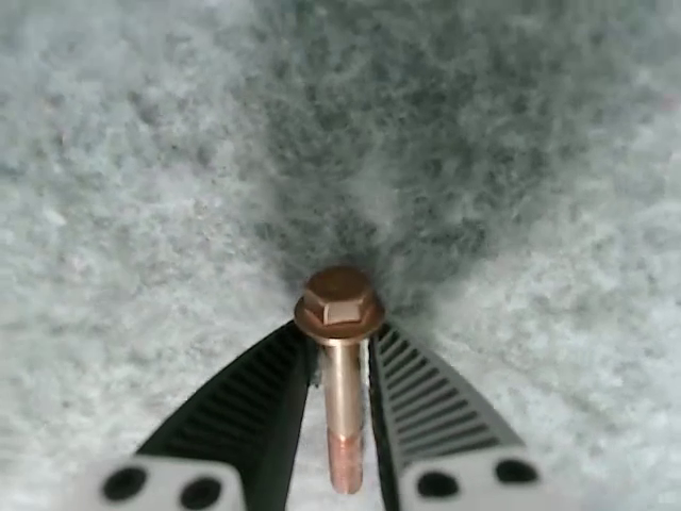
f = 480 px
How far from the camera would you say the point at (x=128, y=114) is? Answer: About 0.100 m
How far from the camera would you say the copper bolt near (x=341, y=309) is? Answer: About 0.106 m
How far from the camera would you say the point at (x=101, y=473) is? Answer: About 0.074 m
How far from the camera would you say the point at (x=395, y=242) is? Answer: About 0.110 m
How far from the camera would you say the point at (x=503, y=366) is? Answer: About 0.123 m
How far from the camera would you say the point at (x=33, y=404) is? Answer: About 0.136 m
